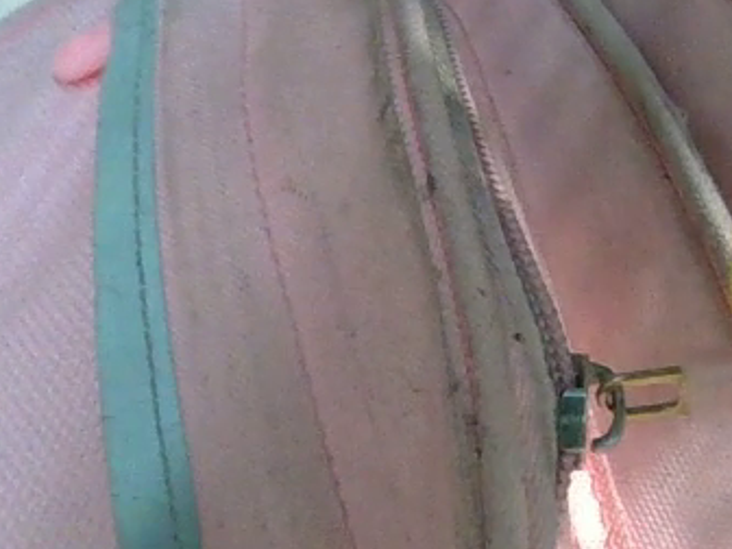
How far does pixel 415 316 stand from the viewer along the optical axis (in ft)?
0.376

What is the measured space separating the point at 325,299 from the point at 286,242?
1.2cm

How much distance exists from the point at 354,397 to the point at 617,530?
0.131 ft

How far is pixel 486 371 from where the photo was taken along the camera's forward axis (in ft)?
0.314

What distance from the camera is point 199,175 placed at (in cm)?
14.4

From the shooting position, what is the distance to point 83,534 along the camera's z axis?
0.132 meters

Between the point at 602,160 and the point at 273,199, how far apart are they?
54mm

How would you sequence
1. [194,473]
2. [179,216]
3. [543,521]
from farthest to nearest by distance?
1. [179,216]
2. [194,473]
3. [543,521]

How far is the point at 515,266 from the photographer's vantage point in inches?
4.17

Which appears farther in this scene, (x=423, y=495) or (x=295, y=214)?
(x=295, y=214)

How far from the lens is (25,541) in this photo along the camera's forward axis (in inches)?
5.36

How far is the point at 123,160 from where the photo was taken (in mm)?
150

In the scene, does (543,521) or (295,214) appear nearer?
(543,521)

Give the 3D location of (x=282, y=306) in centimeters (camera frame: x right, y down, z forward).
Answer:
(-1.2, 0.5, 12.8)

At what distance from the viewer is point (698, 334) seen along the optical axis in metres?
0.120

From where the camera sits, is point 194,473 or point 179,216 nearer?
point 194,473

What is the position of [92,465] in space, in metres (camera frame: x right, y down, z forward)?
(-0.042, 0.030, 0.138)

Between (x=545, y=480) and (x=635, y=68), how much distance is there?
0.265 ft

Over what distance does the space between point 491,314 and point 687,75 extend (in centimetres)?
7.2

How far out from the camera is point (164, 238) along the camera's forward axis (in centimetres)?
13.9

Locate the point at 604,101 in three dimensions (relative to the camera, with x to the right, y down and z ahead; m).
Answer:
(0.040, -0.029, 0.145)

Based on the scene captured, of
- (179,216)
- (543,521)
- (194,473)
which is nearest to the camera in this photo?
(543,521)
